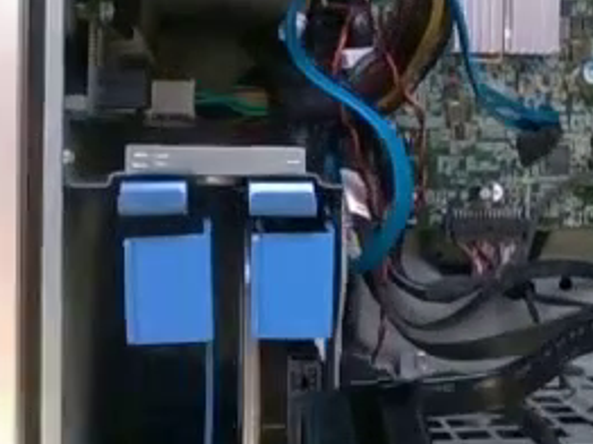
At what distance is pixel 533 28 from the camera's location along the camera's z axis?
353 mm

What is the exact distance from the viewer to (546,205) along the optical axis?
1.205 feet

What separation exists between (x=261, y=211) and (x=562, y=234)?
0.202m

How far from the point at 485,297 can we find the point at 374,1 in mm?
131

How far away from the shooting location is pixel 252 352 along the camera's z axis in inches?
8.96

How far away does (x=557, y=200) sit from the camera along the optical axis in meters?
0.368

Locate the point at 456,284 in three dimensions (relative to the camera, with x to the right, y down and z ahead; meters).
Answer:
(0.063, 0.024, 0.361)

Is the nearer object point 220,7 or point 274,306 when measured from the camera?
point 274,306

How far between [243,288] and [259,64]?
0.420 ft

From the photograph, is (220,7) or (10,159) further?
(10,159)

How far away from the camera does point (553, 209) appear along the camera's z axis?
1.209ft

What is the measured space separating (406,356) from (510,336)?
4.2cm

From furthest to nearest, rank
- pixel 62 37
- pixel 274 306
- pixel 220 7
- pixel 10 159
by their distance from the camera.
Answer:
1. pixel 10 159
2. pixel 220 7
3. pixel 274 306
4. pixel 62 37

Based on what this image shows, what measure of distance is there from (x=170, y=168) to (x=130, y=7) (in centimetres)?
5.4

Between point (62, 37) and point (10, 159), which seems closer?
point (62, 37)

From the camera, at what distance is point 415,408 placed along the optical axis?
0.477 ft

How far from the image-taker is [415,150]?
0.360 meters

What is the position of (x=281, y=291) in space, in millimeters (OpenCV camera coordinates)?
(-4, 16, 221)

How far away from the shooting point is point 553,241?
0.378 m

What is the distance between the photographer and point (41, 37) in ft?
0.654

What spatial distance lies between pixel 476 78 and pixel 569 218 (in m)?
0.070

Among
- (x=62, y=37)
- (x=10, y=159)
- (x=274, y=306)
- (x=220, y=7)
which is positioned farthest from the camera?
(x=10, y=159)

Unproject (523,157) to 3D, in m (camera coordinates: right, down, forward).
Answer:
(0.092, -0.026, 0.363)
